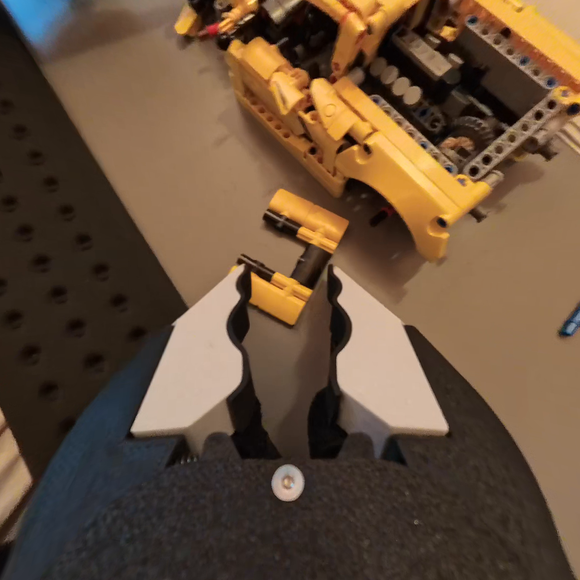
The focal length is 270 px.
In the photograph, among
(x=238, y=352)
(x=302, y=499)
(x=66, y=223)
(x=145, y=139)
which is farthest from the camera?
(x=145, y=139)

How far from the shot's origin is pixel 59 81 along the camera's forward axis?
7.86 inches

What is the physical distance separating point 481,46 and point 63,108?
0.26 meters

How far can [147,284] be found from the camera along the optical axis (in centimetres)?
15.3

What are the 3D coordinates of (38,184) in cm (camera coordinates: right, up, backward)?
(-14.6, 6.1, -16.1)

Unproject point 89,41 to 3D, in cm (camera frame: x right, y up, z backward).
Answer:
(-14.6, 18.0, -20.4)

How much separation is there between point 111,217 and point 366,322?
0.16 m

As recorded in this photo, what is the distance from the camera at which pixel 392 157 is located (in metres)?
0.12

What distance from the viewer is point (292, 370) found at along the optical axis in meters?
0.15

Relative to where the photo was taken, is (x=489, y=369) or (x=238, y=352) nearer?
(x=238, y=352)

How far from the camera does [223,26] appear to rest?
14.7 cm

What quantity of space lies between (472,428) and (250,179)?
169 mm

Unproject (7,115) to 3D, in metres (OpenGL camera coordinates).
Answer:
(-0.173, 0.106, -0.171)

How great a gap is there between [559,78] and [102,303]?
0.25 metres

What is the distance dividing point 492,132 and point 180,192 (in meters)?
0.18

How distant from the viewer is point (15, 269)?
14.9cm

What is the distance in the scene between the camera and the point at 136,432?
0.201 feet

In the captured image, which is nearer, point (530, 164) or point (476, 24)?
point (476, 24)

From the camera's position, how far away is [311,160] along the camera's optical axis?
0.527 feet

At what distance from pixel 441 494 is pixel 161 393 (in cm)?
6.5

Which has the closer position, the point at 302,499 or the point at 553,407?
the point at 302,499

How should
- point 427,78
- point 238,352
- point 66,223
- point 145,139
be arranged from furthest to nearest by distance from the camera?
1. point 145,139
2. point 66,223
3. point 427,78
4. point 238,352

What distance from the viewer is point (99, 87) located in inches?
7.73
